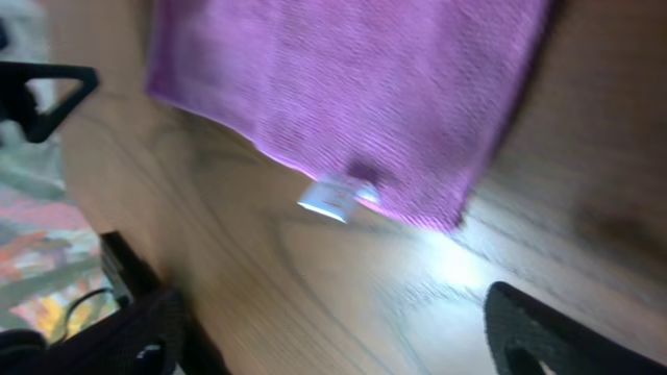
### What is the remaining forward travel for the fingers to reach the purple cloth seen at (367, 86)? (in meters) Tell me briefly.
Around 0.086 m forward.

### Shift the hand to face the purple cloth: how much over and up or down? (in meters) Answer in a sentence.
Adjust 0.016 m to the right and 0.048 m up.

